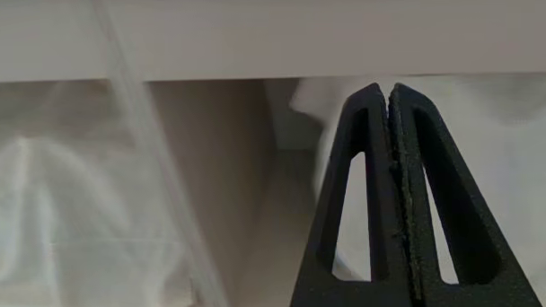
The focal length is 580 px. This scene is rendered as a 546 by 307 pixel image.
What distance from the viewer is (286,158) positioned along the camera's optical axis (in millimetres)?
1010

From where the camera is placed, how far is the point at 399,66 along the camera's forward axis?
493 mm

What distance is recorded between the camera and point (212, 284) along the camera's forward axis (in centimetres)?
76.7

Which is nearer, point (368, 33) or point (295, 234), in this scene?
point (368, 33)

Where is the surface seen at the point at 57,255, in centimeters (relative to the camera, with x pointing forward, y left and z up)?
(84.6, 29.4, -14.0)

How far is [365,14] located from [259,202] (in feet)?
1.677

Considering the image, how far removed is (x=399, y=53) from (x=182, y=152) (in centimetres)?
27.8

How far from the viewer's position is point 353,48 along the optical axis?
19.20 inches

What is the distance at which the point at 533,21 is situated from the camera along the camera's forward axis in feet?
1.429

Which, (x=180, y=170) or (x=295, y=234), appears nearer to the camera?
(x=180, y=170)

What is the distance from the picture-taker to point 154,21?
509 millimetres

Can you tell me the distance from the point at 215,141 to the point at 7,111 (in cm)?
34.9

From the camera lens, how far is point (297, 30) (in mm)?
484

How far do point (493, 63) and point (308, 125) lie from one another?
0.531 metres

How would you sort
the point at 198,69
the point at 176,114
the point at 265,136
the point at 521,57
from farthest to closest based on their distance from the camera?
the point at 265,136, the point at 176,114, the point at 198,69, the point at 521,57

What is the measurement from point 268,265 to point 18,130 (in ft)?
1.282

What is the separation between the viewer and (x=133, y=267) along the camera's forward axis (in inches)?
33.29

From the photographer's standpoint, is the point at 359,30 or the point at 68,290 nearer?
the point at 359,30

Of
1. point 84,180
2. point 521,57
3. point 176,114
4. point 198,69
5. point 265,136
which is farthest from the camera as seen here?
point 265,136

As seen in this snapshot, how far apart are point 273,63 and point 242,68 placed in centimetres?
2.9

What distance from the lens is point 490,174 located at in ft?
2.157

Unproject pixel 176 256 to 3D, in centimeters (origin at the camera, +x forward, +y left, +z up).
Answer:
(82.5, 13.0, -14.0)

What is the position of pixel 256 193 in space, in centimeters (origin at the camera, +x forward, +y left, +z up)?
(90.5, 2.3, -6.0)
